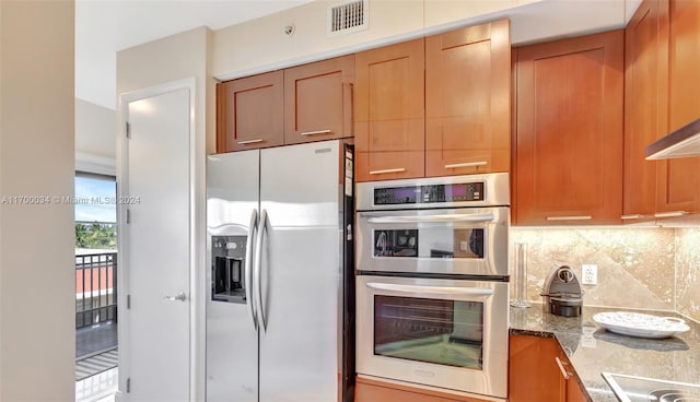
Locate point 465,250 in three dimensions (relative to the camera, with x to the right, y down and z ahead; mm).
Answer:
(531, 229, 1617)

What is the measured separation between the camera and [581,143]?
1.74 meters

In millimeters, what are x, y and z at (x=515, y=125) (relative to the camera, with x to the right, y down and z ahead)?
(871, -400, 1848)

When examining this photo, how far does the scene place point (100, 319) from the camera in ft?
14.4

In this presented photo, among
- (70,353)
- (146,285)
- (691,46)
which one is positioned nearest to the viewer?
(70,353)

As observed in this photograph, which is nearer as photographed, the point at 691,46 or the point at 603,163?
the point at 691,46

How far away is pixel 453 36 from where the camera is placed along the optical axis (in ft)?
5.57

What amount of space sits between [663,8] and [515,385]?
1626mm

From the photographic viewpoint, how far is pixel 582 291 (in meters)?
1.79

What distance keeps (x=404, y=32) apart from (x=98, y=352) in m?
4.33

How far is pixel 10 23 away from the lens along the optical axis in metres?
0.86

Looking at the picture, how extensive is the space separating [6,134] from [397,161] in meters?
1.43

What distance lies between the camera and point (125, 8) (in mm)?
2051

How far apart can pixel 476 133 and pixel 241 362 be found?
1764 millimetres

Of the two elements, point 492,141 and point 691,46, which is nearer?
point 691,46

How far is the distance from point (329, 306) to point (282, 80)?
134 centimetres

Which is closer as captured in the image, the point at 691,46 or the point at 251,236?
the point at 691,46

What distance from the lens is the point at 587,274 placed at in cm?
196

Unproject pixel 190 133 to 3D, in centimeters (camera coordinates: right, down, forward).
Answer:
(-102, -43, 226)

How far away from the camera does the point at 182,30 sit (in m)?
2.28

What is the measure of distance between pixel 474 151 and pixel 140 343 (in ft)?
8.00

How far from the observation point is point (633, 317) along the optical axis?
1567mm

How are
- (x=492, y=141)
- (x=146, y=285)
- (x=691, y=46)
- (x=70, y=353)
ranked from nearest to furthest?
(x=70, y=353)
(x=691, y=46)
(x=492, y=141)
(x=146, y=285)
